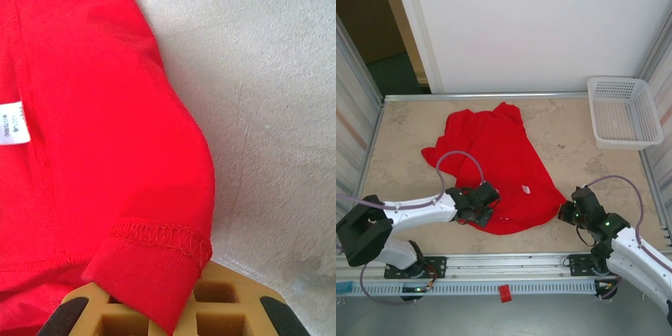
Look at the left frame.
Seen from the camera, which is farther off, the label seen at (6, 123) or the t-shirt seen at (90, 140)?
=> the label
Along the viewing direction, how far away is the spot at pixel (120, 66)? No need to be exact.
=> 14 cm
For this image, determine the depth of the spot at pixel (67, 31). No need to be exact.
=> 17 cm
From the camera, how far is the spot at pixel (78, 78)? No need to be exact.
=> 16 cm
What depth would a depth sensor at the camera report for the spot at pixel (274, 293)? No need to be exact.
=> 7 cm
